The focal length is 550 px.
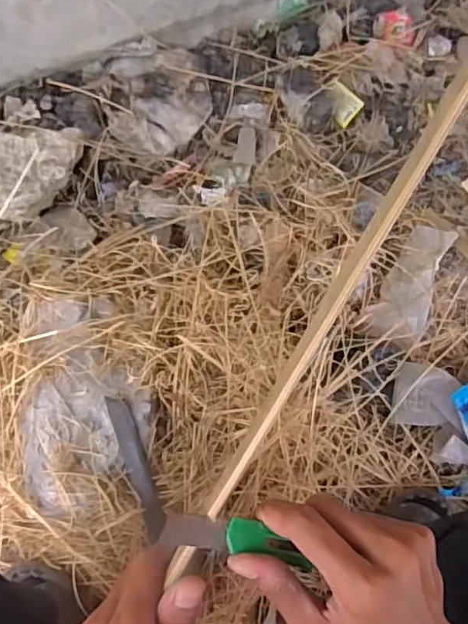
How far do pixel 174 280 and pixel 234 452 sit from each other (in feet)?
0.97

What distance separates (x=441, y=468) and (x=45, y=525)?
64.5cm

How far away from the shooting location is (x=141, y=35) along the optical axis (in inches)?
46.35

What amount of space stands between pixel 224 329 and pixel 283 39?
2.551ft

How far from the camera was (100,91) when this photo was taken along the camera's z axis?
1.14m

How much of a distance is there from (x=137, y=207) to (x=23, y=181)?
200 millimetres

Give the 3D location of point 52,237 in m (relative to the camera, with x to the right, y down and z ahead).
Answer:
(-0.322, -0.121, 1.040)

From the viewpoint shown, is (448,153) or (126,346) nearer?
(126,346)

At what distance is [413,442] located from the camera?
892 millimetres

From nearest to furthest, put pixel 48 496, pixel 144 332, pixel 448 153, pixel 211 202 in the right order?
pixel 48 496, pixel 144 332, pixel 211 202, pixel 448 153

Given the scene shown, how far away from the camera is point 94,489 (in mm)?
782

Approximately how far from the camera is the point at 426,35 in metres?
1.32

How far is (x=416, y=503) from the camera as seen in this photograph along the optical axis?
821mm

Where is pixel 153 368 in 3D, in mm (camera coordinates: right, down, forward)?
(-123, 94, 851)

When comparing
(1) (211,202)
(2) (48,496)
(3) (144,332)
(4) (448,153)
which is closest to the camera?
(2) (48,496)

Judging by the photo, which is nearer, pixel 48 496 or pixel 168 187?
pixel 48 496

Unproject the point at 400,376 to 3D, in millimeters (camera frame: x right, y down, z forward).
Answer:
(275, 111, 890)

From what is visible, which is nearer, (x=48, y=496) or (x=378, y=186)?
(x=48, y=496)

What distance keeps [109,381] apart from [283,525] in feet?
1.96

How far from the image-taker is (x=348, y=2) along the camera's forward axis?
1.31 metres

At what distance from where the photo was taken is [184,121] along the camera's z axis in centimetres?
118.3

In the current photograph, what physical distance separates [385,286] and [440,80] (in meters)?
0.56

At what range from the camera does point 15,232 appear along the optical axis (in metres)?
1.05
